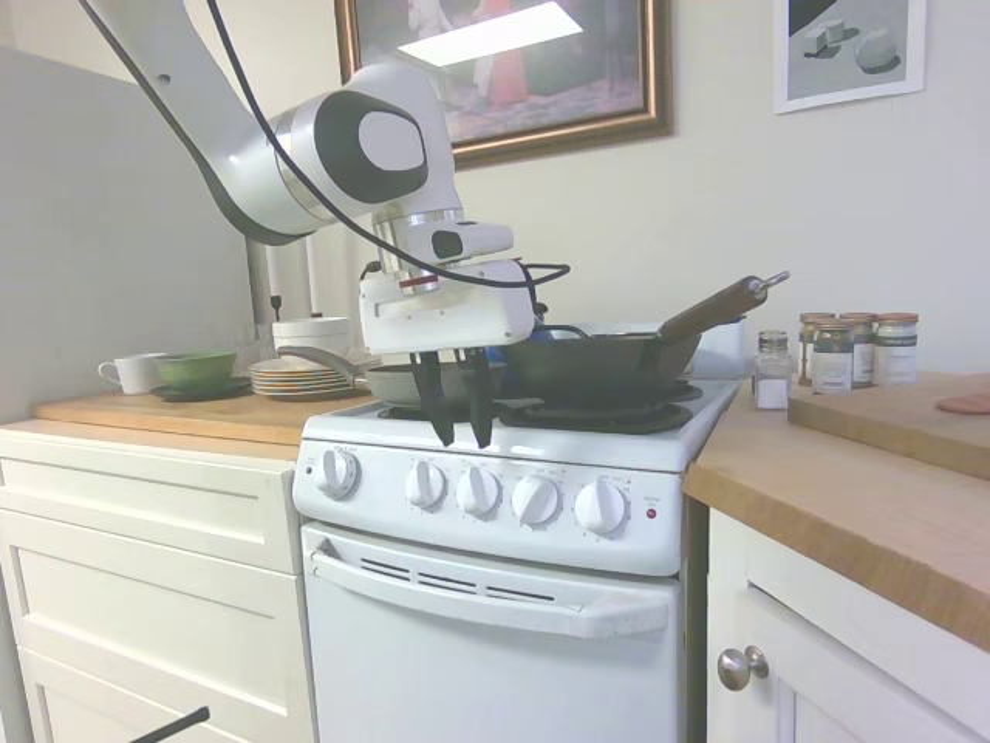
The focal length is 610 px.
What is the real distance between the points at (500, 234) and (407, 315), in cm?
12.6
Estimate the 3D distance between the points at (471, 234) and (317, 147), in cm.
13.5
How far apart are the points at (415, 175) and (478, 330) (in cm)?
13.9
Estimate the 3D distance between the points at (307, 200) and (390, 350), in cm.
18.7
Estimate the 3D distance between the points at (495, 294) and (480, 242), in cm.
4.5
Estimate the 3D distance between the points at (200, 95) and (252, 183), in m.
0.076
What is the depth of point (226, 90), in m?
0.500
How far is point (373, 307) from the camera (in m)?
0.620
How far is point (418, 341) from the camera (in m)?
0.590
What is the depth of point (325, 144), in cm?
44.1
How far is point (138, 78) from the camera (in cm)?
46.1
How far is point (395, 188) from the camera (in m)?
0.482
